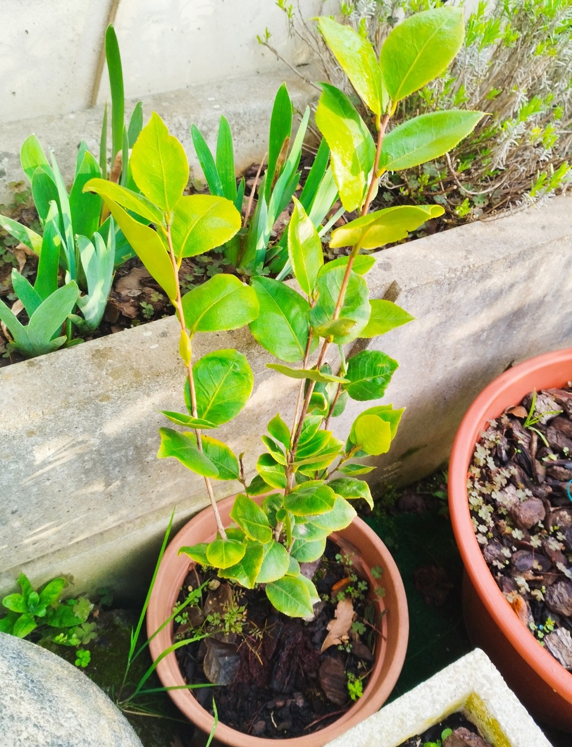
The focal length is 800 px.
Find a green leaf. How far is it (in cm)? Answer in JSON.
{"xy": [345, 146], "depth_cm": 57.5}
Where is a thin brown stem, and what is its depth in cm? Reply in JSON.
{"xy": [191, 379], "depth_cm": 67.8}
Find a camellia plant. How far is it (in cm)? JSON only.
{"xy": [291, 312], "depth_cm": 68.5}
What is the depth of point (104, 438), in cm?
82.7
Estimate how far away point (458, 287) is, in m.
0.990
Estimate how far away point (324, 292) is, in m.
0.641
